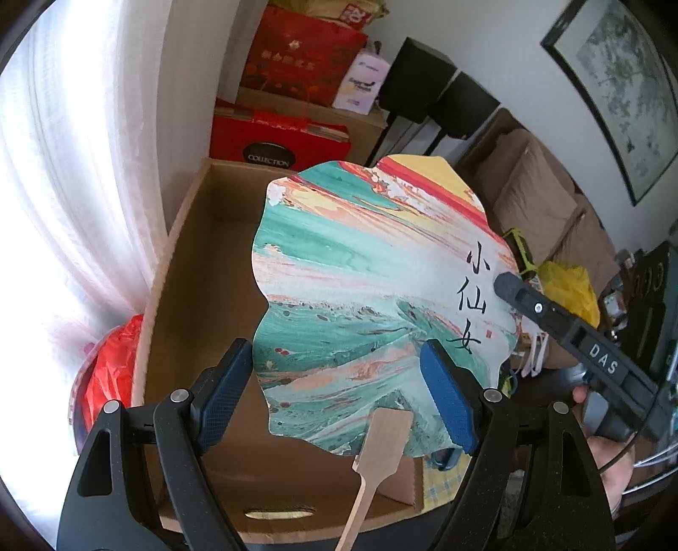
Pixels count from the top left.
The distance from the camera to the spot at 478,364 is 13.6 centimeters.
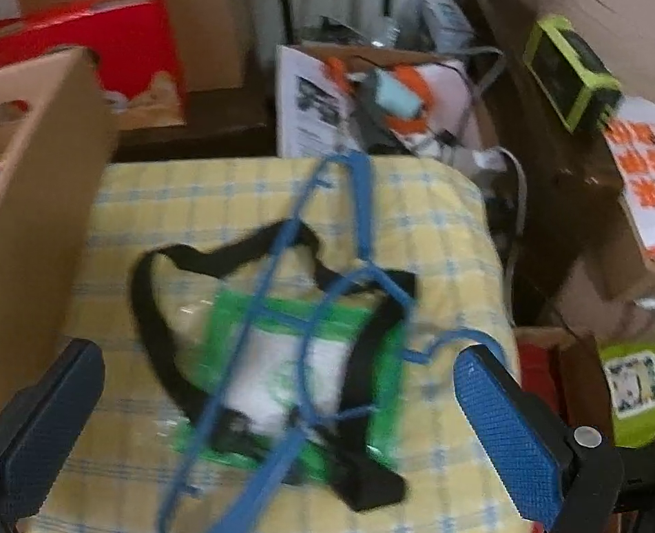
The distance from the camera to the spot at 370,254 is 30.6 centimeters.
